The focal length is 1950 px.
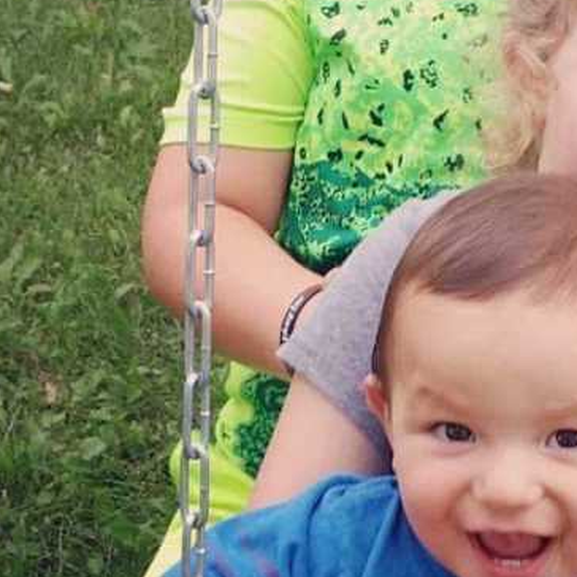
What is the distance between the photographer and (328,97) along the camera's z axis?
2.36 m

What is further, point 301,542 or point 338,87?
point 338,87

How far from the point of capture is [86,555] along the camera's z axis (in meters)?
3.53

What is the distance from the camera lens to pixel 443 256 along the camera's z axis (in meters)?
1.58

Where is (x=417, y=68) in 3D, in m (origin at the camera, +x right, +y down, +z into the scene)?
(0.15, -0.26, 2.31)

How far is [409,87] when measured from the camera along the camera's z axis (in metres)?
2.31

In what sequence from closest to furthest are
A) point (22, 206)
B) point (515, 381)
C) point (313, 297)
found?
1. point (515, 381)
2. point (313, 297)
3. point (22, 206)

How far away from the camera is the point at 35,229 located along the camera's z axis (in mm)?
4672

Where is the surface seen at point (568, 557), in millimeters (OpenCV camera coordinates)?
(227, 219, 1590)

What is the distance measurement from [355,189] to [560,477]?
2.77 feet

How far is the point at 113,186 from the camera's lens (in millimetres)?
4872

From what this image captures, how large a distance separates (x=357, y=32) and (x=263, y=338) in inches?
15.7

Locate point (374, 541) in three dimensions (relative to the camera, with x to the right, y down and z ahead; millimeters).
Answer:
(76, 221, 1725)

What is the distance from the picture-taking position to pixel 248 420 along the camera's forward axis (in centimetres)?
240

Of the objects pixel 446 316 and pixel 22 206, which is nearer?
pixel 446 316

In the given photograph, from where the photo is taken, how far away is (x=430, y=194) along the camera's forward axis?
7.53ft

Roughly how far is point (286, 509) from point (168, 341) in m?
2.47

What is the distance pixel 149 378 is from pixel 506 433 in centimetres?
258

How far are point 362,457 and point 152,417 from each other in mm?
2099

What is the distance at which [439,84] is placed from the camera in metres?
2.31

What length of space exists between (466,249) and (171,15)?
450cm

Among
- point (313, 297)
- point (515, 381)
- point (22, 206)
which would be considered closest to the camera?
point (515, 381)

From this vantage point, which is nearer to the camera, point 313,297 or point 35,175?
point 313,297
